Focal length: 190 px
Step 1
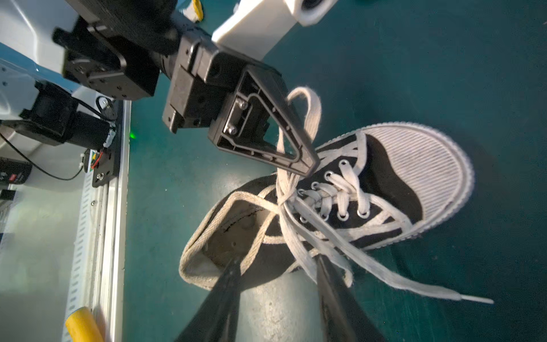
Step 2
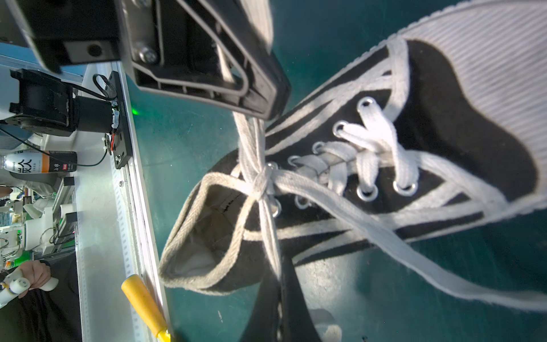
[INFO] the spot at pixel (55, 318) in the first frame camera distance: 32.5 cm
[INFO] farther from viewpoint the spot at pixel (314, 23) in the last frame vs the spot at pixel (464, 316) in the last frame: The spot at pixel (314, 23) in the last frame
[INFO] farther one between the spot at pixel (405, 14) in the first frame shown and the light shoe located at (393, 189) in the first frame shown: The spot at pixel (405, 14) in the first frame shown
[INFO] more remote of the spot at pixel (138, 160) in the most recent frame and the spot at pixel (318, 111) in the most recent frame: The spot at pixel (138, 160) in the most recent frame
